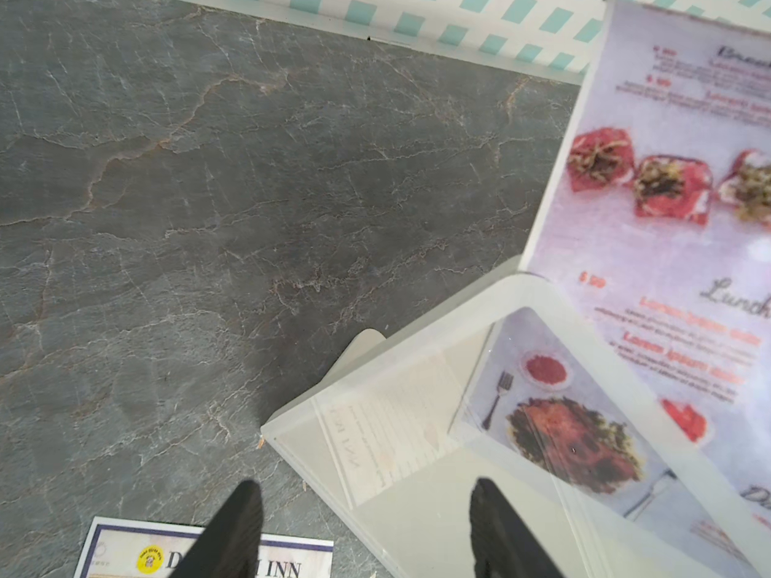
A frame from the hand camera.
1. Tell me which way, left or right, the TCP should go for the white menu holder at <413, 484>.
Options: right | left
right
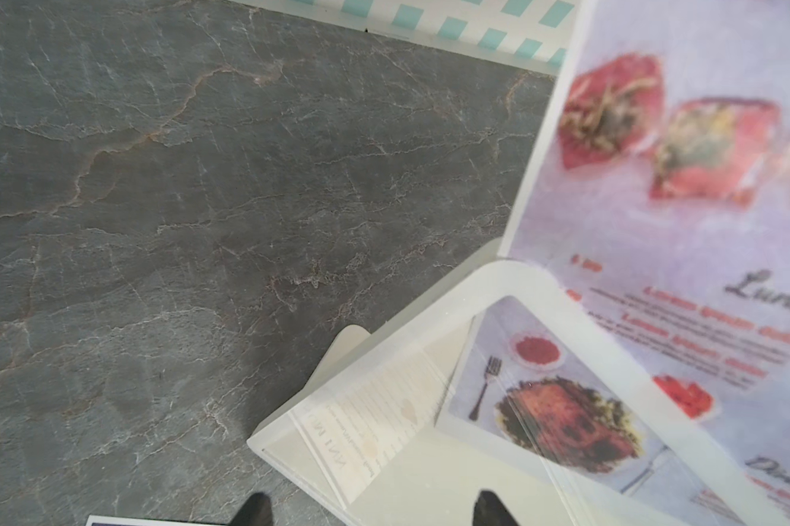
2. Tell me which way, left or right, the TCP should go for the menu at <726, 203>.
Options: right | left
right
